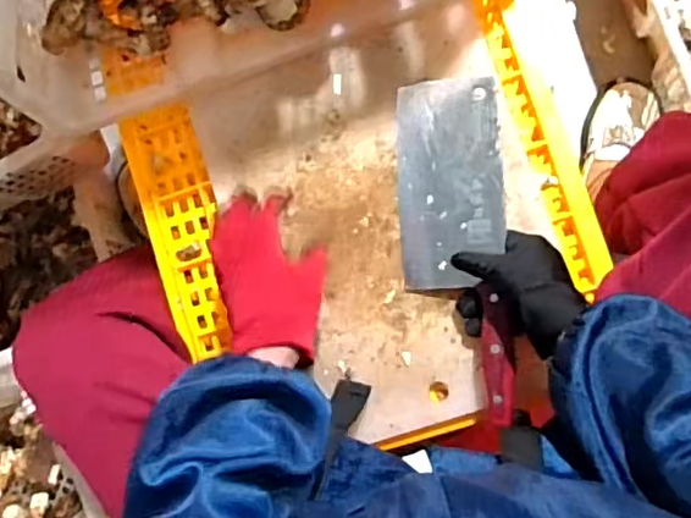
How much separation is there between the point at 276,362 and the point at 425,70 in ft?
1.033

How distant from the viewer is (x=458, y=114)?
60.8 centimetres

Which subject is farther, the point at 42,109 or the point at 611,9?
the point at 611,9

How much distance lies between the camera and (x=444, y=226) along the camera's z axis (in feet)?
2.017

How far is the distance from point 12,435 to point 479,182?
631 mm

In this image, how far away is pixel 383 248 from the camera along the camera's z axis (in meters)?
0.631

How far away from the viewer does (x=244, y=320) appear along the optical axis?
20.51 inches

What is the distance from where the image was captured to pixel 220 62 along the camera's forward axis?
65.0 centimetres

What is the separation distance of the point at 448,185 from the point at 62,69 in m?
0.388

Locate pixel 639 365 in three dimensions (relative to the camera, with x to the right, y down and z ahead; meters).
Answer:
(0.200, 0.073, 0.468)

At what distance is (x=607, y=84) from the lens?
2.893ft

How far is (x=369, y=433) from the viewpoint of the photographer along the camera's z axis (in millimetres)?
626

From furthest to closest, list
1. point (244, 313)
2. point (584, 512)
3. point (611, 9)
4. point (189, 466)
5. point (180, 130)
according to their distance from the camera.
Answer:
1. point (611, 9)
2. point (180, 130)
3. point (244, 313)
4. point (189, 466)
5. point (584, 512)

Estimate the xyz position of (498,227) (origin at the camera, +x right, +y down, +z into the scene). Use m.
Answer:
(0.132, -0.027, 0.592)

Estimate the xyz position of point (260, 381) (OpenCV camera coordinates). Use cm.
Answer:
(-5.8, 8.4, 47.2)

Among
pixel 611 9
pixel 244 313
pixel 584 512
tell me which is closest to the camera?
pixel 584 512

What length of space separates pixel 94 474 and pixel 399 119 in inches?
15.65

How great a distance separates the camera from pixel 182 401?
0.465 meters

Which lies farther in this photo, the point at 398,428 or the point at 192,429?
the point at 398,428

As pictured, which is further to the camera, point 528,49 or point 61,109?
point 528,49

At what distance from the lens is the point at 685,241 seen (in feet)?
1.705

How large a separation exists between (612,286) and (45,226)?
79.1 centimetres

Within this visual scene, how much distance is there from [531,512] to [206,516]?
21.1 centimetres
